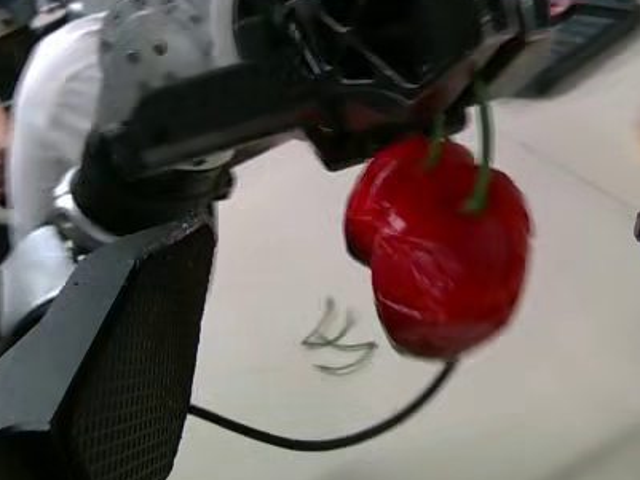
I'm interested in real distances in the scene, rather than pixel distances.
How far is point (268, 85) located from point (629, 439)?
10.69 inches

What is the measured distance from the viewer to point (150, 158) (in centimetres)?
13.4

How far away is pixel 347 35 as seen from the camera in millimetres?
107

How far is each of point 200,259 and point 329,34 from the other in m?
0.049

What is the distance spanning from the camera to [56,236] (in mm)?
305

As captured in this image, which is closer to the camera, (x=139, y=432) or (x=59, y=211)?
(x=139, y=432)

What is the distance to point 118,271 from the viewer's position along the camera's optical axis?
3.00 inches

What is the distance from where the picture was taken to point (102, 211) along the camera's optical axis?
0.960 ft

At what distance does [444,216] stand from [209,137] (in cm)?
6.0

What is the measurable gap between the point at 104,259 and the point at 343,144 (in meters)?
0.066

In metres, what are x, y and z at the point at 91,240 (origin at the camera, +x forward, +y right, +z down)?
(0.298, -0.104, -0.001)

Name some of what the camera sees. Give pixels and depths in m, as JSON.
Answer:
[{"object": "cherries", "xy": [438, 232], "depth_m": 0.093}]

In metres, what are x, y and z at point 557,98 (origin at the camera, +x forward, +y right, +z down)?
(0.604, 0.241, -0.144)

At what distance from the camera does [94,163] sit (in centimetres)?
28.5

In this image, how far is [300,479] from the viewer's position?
36.3 centimetres

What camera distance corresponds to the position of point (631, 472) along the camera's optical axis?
0.291 metres

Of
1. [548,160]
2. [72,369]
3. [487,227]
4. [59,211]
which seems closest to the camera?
[72,369]
